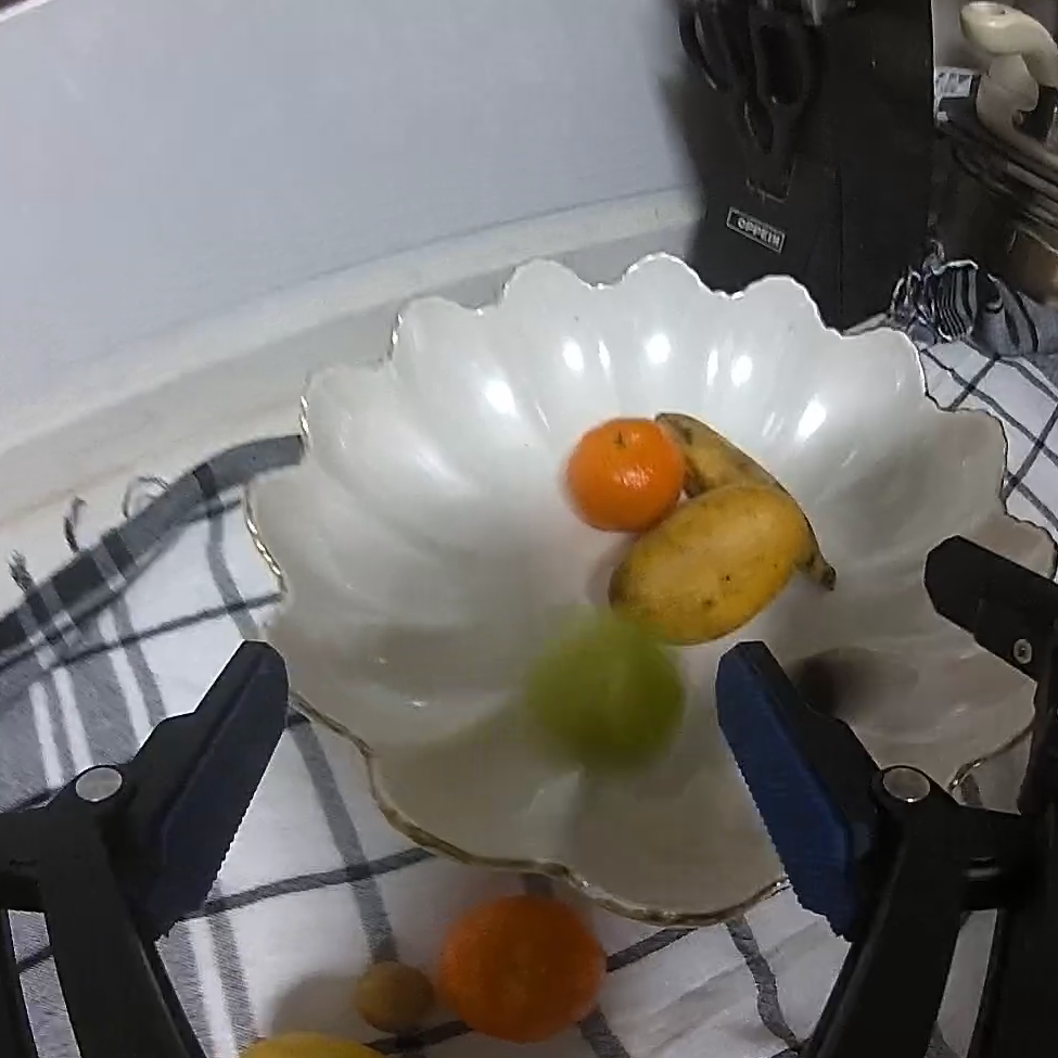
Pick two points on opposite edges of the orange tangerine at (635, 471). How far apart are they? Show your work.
True size ≈ 4.9 cm
Edges: (570, 504), (681, 448)
Apparent size = √((681 − 570)² + (504 − 448)²) = 124 px
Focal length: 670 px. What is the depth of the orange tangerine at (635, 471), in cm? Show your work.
Distance = focal length × true size / apparent size = 670 × 4.9 / 124 = 26.5 cm
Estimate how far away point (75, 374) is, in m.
0.297
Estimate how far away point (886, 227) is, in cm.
33.4
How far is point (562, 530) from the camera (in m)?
0.281
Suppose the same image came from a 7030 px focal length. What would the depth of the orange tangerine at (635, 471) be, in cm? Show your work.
Distance = focal length × true size / apparent size = 7030 × 4.9 / 124 = 277.8 cm
